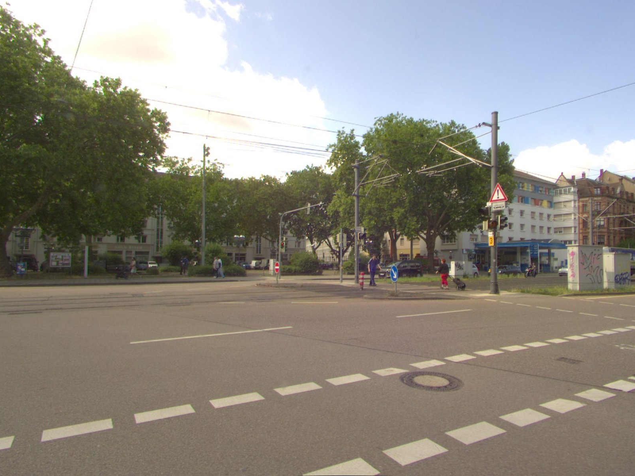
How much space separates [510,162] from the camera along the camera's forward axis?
48251mm

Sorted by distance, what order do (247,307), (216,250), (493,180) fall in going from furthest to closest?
1. (493,180)
2. (216,250)
3. (247,307)

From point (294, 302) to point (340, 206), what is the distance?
46.5 metres

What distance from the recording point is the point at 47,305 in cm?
1182

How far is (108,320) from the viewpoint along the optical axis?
30.1 feet

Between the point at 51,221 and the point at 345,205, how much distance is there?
3165 centimetres

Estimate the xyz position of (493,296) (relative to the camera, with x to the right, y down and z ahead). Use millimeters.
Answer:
(7131, 2272, 15286)

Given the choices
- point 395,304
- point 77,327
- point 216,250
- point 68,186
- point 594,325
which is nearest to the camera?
point 77,327

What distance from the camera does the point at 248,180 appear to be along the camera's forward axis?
75612 millimetres

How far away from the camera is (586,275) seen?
17.1 meters

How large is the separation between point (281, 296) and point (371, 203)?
3515 cm

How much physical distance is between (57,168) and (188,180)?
37.2 m

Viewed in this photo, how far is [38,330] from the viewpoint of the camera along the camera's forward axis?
313 inches

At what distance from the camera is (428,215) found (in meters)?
50.9

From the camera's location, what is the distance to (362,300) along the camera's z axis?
13.7 meters

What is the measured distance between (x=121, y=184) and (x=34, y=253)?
5517 cm

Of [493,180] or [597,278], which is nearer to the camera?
[597,278]

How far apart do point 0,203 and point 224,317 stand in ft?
121

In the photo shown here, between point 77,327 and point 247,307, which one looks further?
point 247,307

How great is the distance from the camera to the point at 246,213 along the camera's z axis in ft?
229

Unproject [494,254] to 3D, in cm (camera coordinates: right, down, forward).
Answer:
(3445, 312, 7353)

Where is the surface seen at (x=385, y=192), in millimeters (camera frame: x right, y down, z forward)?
(8632, -5497, 48450)
